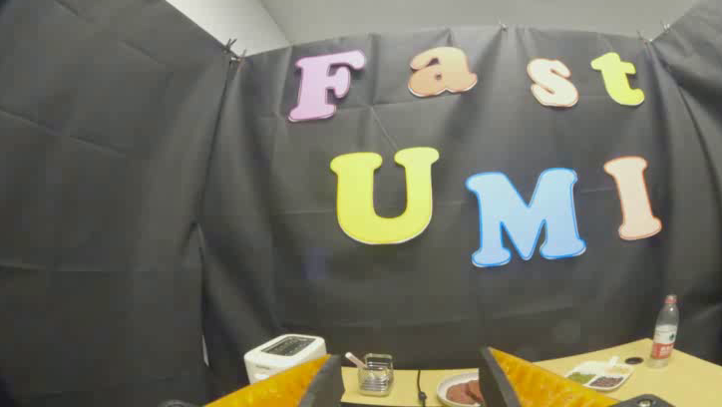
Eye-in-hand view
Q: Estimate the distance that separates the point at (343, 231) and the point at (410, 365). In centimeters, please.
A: About 53 centimeters.
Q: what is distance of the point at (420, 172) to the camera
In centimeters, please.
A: It's roughly 99 centimeters from the lens.
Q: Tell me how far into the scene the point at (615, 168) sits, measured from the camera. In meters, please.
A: 0.82 meters or so.
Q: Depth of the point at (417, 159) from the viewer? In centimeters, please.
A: It's about 100 centimeters away.
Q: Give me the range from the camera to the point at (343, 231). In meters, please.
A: The depth is 1.01 meters.
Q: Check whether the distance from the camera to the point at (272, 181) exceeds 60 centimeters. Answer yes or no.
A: yes
